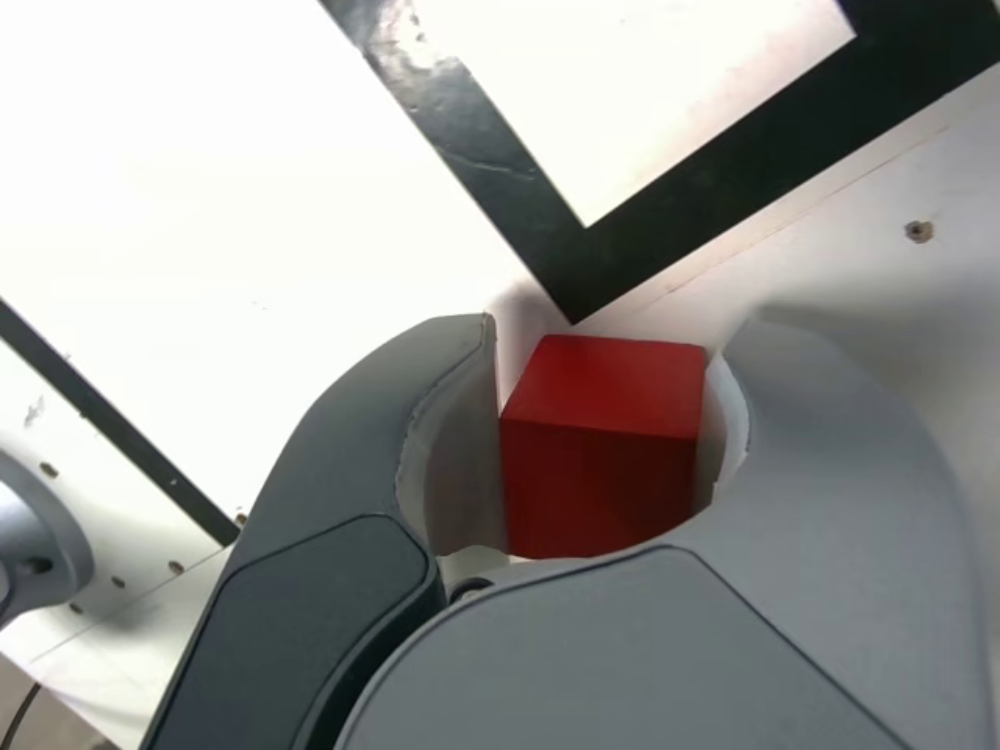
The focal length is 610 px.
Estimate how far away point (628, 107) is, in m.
0.128
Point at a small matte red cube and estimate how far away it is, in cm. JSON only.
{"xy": [602, 413], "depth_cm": 12.2}
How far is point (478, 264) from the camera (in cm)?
15.6
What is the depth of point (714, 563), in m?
0.062
